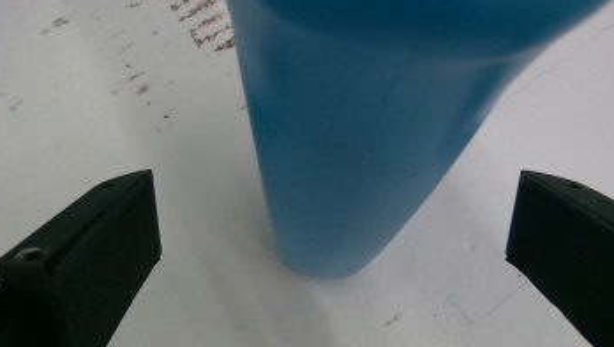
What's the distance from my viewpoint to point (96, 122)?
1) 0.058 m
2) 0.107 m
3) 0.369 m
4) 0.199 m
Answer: 4
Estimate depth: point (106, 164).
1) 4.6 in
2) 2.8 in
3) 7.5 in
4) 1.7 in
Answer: 3
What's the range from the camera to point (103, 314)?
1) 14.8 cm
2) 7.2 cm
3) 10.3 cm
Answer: 2
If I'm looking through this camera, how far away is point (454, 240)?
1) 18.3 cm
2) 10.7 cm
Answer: 1
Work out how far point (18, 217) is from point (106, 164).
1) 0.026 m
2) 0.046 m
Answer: 2
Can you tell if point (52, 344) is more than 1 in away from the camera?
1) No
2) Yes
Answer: 2
